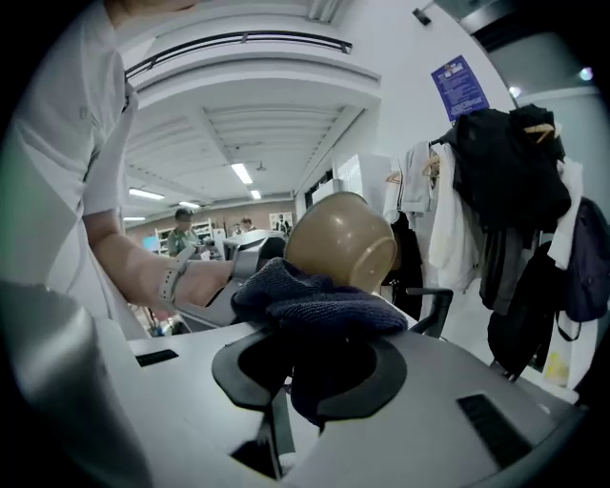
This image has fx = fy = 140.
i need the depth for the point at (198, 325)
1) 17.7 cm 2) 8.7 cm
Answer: 2) 8.7 cm
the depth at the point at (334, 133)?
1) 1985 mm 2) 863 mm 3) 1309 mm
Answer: 1) 1985 mm
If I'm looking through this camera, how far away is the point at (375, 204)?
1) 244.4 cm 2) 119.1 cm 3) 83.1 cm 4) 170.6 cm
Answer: 2) 119.1 cm
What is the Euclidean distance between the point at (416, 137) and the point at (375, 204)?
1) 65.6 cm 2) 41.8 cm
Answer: 1) 65.6 cm
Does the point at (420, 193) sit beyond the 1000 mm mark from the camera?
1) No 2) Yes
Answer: 1) No
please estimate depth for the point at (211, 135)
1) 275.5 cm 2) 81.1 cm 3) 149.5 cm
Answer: 3) 149.5 cm
